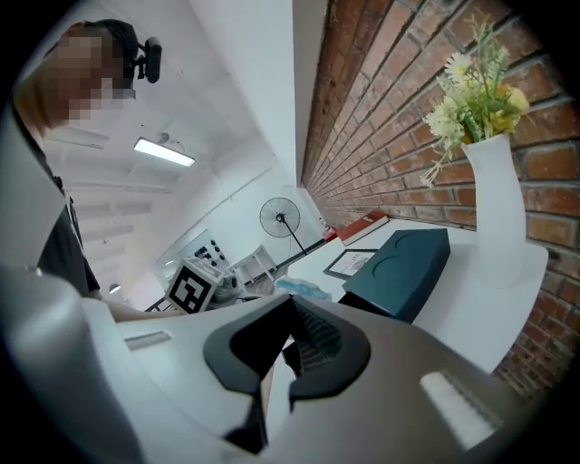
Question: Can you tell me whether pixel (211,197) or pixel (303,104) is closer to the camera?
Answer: pixel (303,104)

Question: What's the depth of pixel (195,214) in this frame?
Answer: 324 cm

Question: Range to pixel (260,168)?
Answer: 302 cm

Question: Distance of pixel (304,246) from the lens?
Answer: 328 cm

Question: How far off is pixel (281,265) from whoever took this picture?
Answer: 339 cm

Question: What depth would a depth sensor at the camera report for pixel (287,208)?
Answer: 276 cm

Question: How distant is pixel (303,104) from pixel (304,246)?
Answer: 295 cm

